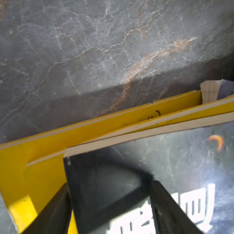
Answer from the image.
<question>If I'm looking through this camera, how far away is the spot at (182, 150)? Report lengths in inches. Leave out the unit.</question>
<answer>3.8</answer>
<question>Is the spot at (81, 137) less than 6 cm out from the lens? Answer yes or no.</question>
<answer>No.</answer>
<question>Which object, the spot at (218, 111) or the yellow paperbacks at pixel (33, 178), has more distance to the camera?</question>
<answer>spot at (218, 111)</answer>
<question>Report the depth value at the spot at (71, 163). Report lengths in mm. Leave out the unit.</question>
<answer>79</answer>
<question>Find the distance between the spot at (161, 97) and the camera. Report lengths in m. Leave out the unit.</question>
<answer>0.150</answer>
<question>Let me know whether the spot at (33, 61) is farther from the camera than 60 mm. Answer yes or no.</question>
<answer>Yes.</answer>
